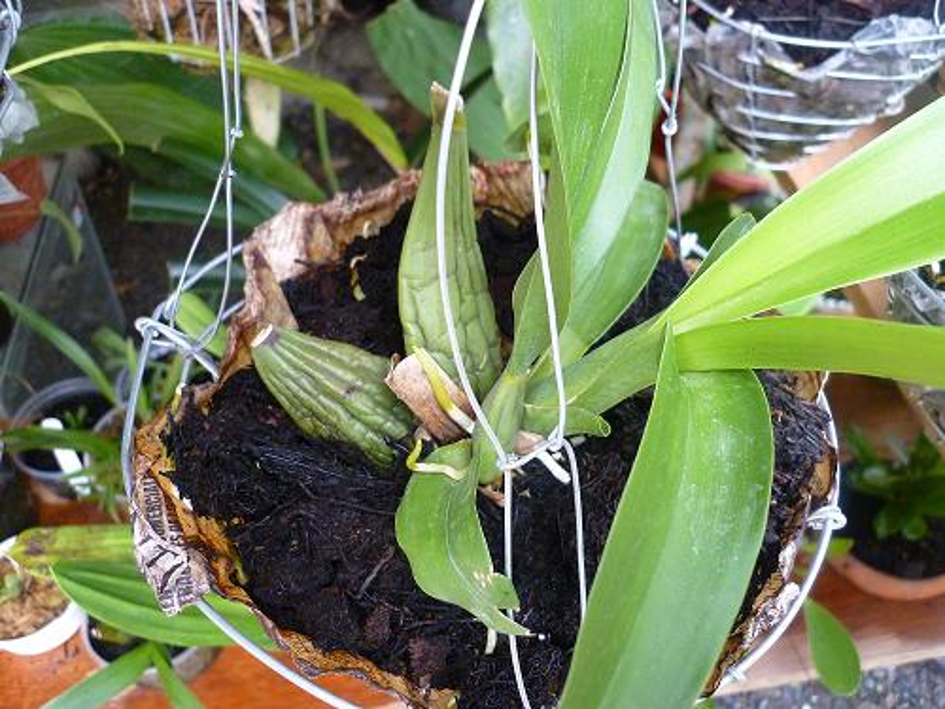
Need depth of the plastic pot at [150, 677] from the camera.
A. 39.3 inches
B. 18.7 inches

A

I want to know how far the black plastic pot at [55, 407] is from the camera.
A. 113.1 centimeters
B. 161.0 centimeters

A

